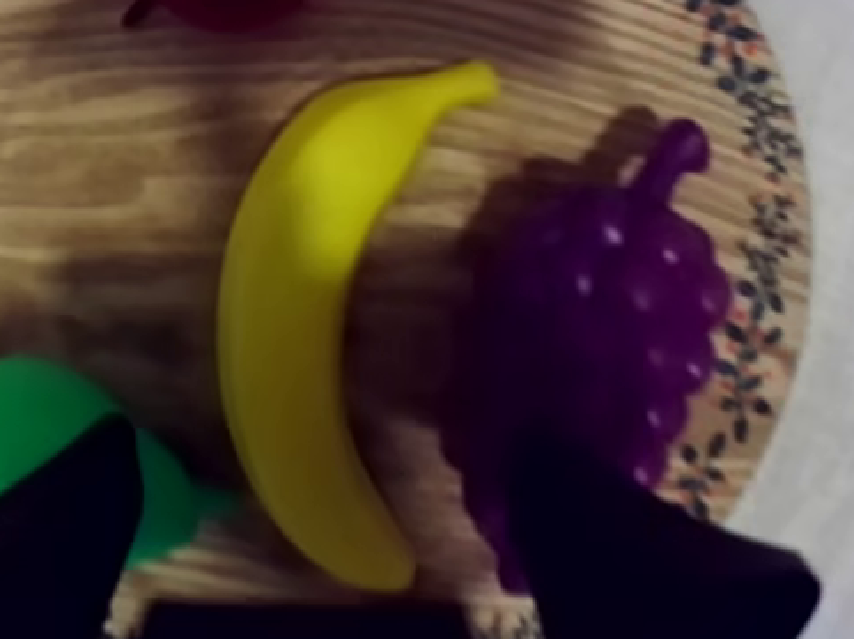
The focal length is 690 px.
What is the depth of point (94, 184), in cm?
18.3
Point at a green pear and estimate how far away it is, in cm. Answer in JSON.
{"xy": [2, 446], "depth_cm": 14.9}
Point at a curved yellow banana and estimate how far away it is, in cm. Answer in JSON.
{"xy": [295, 330], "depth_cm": 15.8}
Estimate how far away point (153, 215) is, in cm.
18.6
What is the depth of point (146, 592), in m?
0.202
